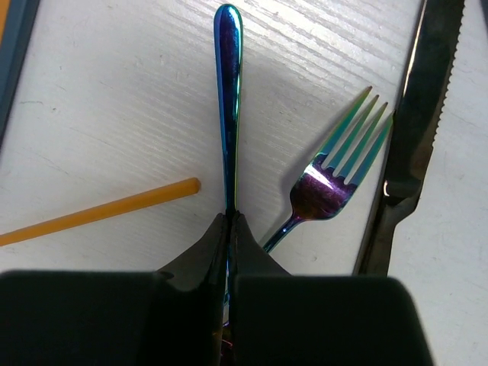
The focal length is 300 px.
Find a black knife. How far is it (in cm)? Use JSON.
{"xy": [429, 65], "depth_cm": 11.9}
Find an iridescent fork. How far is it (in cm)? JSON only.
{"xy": [321, 192], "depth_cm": 12.7}
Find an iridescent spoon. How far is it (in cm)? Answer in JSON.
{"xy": [227, 22], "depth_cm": 11.6}
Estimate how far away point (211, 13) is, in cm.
11.6
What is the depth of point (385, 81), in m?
0.123
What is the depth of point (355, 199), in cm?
14.3
